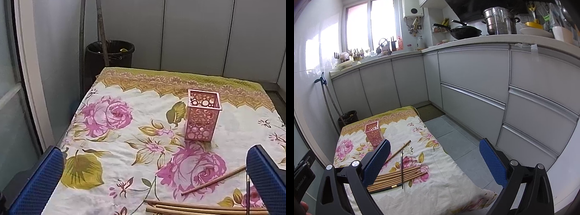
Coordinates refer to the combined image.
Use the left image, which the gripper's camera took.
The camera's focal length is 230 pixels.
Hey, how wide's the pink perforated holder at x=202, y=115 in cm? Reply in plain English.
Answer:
The pink perforated holder at x=202, y=115 has a width of 7.2 cm.
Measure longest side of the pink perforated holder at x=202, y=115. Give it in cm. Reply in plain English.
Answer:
The real-world length of the pink perforated holder at x=202, y=115 comes to approximately 12.7 cm.
